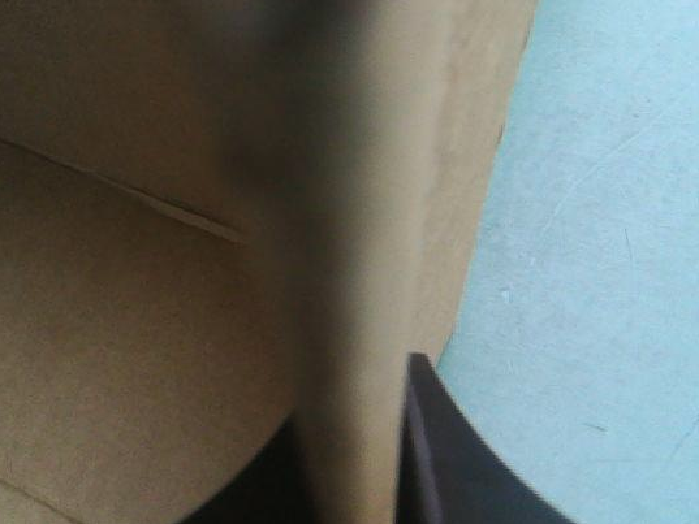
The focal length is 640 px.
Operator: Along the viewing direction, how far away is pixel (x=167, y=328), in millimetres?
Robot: Roughly 211 millimetres from the viewpoint.
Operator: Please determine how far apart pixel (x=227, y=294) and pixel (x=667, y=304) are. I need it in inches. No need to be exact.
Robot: approx 6 inches
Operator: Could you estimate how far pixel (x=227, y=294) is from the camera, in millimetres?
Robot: Roughly 214 millimetres.
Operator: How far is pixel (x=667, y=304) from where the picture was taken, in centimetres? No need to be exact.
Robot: About 21 centimetres.
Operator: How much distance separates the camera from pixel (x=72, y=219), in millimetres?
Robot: Its depth is about 226 millimetres.
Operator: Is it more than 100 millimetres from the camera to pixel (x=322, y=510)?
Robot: no
